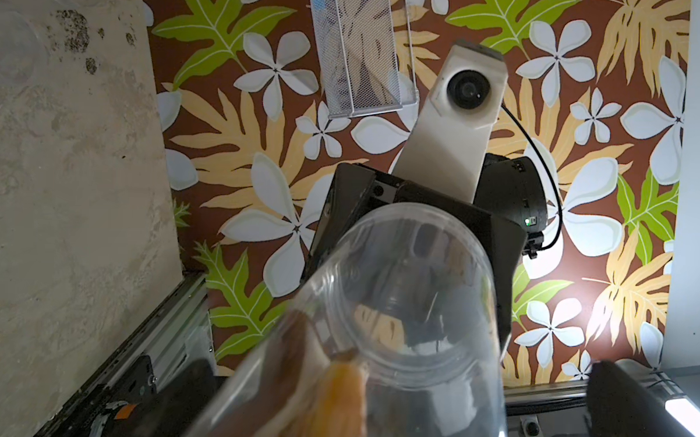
Query: the camera and the point at [216, 234] less than 1 meter apart?
Result: Yes
Query: the camera and the point at [557, 253] less than 1 meter apart?
Result: Yes
Query: the camera and the point at [248, 63] less than 0.99 meters apart?
Result: Yes
Query: the camera and the point at [258, 104] less than 2 meters apart?
Result: Yes
Query: the camera and the point at [105, 316] less than 0.3 meters apart?
Result: No
Query: the camera and the point at [101, 426] less than 0.27 meters apart?
Result: No
